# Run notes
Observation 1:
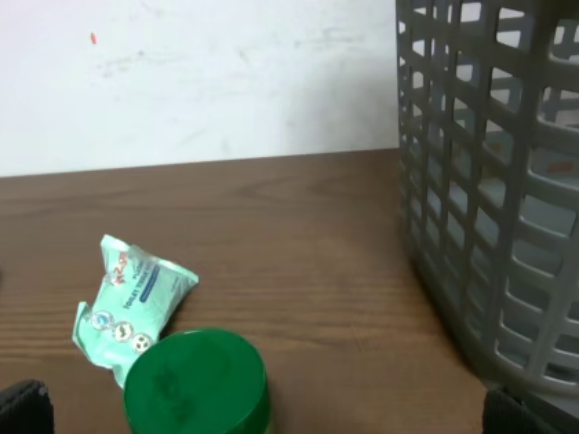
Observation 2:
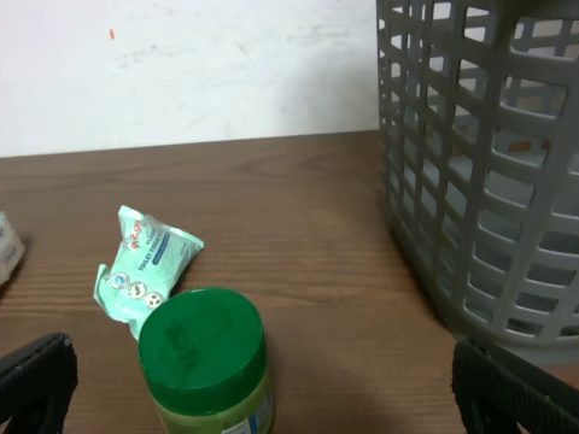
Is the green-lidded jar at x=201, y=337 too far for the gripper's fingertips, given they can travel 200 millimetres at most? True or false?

False

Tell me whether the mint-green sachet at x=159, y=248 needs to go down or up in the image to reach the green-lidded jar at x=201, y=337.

down

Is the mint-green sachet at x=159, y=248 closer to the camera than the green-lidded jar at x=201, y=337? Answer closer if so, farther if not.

farther

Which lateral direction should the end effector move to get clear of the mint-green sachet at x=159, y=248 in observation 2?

right

